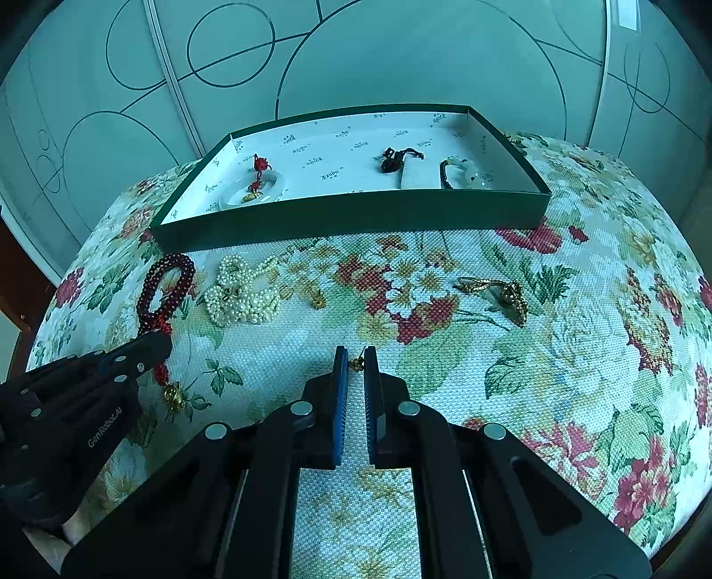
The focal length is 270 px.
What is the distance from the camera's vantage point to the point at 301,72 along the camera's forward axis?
0.984ft

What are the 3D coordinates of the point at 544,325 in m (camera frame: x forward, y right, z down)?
(0.133, 0.111, 0.023)

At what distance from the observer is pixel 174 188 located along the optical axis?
0.32 meters

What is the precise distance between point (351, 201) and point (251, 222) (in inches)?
2.94

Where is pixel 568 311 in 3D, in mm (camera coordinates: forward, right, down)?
(135, 134, 15)

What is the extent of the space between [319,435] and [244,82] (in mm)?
454

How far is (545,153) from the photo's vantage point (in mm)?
261

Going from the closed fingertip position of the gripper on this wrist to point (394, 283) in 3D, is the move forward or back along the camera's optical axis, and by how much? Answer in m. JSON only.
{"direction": "forward", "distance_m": 0.036}

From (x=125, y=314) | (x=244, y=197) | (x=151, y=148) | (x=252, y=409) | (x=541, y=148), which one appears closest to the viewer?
(x=252, y=409)

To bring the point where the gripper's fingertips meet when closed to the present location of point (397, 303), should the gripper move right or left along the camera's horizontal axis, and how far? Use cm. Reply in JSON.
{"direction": "right", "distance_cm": 2.2}

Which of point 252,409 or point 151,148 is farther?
point 151,148

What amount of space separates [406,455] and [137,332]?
0.705 ft

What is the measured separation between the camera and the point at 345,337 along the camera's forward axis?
0.15 metres

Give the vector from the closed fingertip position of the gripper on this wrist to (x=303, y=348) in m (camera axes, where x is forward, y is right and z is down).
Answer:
(0.017, -0.030, -0.003)

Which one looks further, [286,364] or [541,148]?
[541,148]

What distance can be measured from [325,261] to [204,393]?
116 millimetres

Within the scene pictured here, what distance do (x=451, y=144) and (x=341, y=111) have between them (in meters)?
0.14

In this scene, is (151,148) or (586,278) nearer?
(586,278)

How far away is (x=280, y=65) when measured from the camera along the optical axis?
0.948 feet

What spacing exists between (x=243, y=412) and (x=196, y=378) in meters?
0.04

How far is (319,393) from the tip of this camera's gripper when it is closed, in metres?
0.04

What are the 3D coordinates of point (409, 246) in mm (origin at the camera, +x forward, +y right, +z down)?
(184, 36, -28)

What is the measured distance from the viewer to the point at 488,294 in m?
0.15

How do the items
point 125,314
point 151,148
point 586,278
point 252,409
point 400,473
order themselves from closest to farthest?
point 400,473
point 252,409
point 586,278
point 125,314
point 151,148

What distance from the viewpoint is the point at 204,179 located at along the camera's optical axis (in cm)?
26.9

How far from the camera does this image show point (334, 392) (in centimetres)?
8.6

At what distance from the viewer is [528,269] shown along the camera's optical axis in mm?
159
